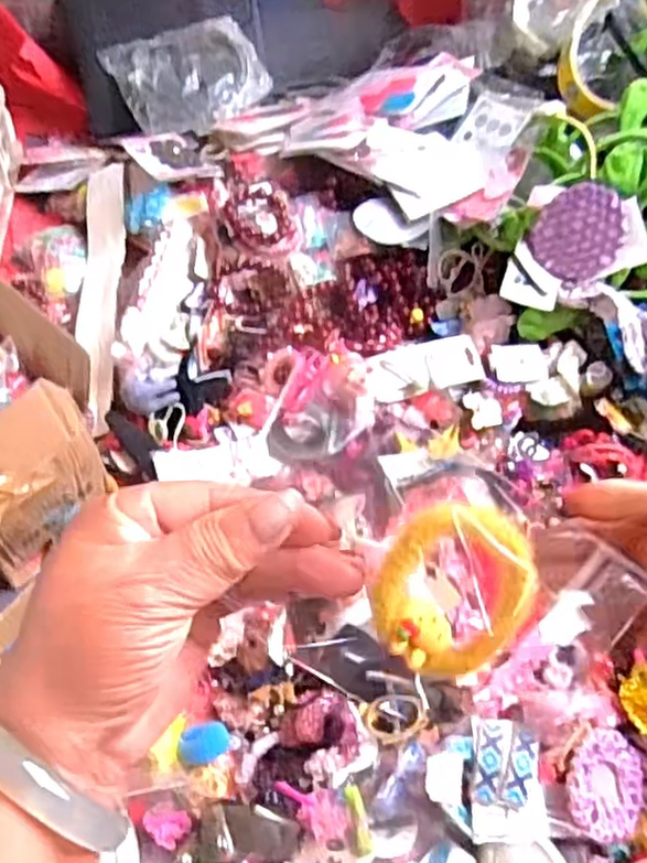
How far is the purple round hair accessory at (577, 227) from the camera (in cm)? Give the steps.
Opposite edges: (576, 183), (576, 285)
Actual size ≈ 11.2 cm
Size in the image = 285 − 183 = 102 px
Focal length ≈ 760 px
Depth = focal length × actual size ÷ size in the image = 760 × 11.2 ÷ 102 = 83.5 cm
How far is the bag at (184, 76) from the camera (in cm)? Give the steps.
Opposite edges: (126, 107), (250, 40)
Actual size ≈ 19.9 cm
Size in the image = √((250 − 126)² + (107 − 40)²) = 141 px
Depth = focal length × actual size ÷ size in the image = 760 × 19.9 ÷ 141 = 107.3 cm
